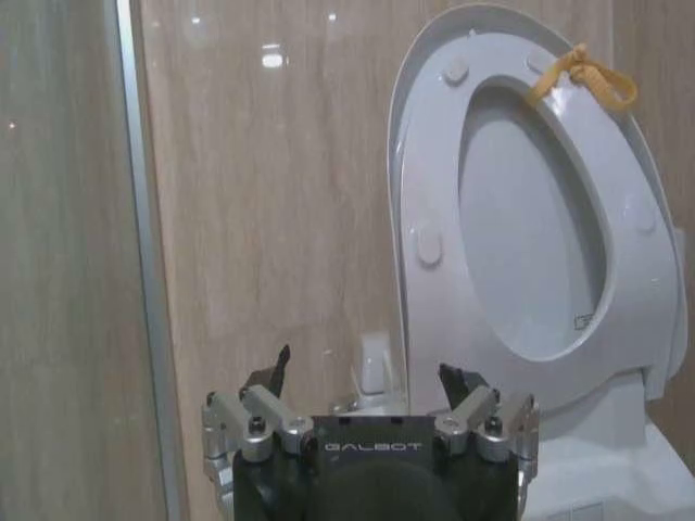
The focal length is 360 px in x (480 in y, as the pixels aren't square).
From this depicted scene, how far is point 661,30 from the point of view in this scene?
753 millimetres

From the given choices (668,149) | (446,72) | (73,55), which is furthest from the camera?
(668,149)

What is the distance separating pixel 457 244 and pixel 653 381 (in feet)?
1.075

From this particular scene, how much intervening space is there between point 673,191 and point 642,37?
27.9cm

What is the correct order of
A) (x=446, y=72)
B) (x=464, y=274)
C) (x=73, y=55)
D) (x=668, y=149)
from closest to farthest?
(x=464, y=274), (x=446, y=72), (x=73, y=55), (x=668, y=149)

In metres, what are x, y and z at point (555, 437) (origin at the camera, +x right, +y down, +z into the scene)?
(0.294, 0.183, 0.499)

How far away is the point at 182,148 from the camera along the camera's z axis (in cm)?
70.3

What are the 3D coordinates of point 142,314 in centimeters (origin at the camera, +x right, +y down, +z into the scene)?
(-38.4, 6.5, 65.3)

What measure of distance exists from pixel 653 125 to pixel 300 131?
31.01 inches

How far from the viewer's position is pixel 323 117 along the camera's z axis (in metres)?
0.750

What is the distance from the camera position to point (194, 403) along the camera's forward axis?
68.3cm

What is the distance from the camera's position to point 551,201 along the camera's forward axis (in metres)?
0.543

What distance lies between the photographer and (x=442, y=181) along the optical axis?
470 millimetres

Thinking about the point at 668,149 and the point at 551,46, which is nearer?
the point at 551,46

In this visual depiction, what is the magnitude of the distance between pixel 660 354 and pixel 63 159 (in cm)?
98.7

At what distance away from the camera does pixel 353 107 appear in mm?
761

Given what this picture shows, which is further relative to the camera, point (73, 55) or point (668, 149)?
point (668, 149)

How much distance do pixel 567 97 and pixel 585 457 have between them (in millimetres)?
388

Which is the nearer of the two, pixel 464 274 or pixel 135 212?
pixel 464 274

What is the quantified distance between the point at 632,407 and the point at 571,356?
133 millimetres

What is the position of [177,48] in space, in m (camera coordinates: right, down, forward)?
(-0.349, -0.334, 0.712)

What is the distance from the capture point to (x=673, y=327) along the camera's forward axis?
475 millimetres

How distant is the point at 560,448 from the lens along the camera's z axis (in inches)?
19.36
